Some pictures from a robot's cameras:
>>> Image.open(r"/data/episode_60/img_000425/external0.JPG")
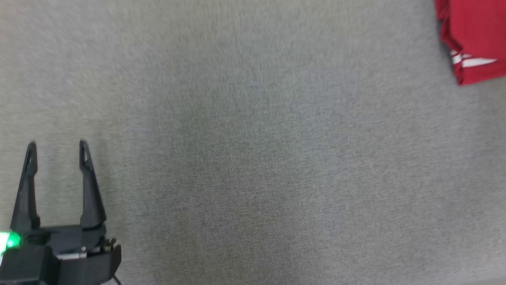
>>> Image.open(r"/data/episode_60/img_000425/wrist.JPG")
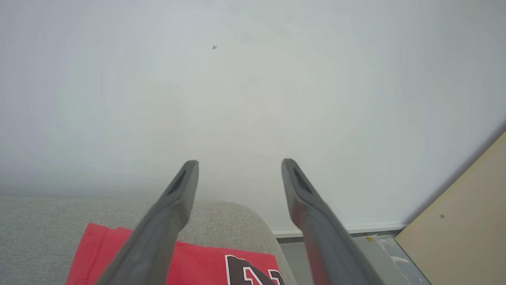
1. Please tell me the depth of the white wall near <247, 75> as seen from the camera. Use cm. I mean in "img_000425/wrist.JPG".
34.2
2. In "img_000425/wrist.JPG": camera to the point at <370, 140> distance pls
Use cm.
46.3
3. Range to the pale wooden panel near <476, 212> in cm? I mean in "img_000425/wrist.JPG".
58.2
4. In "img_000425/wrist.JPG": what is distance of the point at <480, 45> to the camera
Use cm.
40.9
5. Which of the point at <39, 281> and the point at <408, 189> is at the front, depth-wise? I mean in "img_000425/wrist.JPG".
point at <39, 281>
